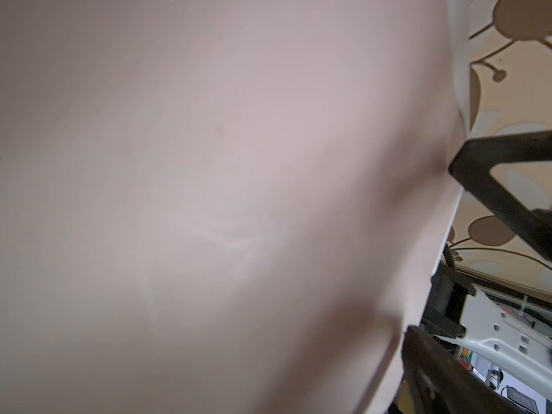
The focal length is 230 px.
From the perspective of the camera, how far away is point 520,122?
1.190ft

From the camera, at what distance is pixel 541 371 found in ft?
0.716

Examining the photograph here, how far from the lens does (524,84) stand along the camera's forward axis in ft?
1.113

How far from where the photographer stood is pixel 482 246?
0.495 m

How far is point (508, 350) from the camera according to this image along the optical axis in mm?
230

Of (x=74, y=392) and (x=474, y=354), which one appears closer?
(x=74, y=392)

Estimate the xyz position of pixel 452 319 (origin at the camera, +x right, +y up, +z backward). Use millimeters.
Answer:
(198, -118, -246)

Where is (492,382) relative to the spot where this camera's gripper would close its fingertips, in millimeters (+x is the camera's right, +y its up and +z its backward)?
(232, -130, -143)

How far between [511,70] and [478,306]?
1.160ft

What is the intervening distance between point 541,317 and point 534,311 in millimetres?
15

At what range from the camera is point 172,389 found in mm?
69

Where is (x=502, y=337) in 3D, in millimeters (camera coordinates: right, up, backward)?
(246, -133, -235)

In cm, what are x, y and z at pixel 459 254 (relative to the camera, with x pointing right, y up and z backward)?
(45.3, -10.9, -54.2)

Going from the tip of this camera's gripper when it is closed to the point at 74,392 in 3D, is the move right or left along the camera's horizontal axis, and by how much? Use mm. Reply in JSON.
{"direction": "left", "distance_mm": 46}

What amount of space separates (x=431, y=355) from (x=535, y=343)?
291mm

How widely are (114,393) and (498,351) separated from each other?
1.117ft

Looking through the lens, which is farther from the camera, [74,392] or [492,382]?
[492,382]

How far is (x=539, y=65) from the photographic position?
319 millimetres

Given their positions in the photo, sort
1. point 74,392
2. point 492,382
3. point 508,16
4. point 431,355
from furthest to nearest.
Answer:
point 508,16, point 492,382, point 431,355, point 74,392

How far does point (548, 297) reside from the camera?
0.442 meters

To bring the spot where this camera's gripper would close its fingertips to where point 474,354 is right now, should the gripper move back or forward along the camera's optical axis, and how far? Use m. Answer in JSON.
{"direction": "forward", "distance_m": 0.146}

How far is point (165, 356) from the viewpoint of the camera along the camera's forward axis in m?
0.068

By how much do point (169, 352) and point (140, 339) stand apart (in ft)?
0.041

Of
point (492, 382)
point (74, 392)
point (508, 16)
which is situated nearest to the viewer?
point (74, 392)

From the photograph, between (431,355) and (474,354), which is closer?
(431,355)

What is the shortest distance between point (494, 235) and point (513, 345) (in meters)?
0.331

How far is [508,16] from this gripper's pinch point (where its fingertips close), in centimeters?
51.6
